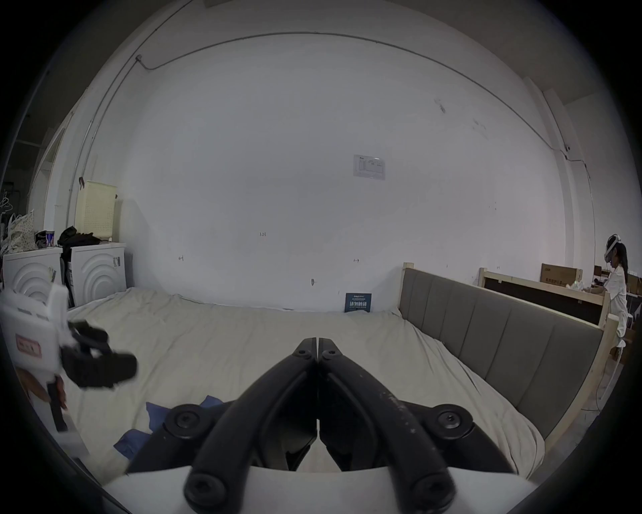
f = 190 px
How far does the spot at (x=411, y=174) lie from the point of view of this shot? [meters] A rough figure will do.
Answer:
1.20 meters
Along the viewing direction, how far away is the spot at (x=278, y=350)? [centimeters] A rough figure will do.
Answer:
66 centimeters
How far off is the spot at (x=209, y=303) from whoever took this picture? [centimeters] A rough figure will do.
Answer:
108 centimeters
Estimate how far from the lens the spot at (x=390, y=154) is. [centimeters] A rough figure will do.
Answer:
118 centimeters
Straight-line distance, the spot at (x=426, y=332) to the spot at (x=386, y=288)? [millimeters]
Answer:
491 millimeters
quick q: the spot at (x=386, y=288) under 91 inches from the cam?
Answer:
Yes
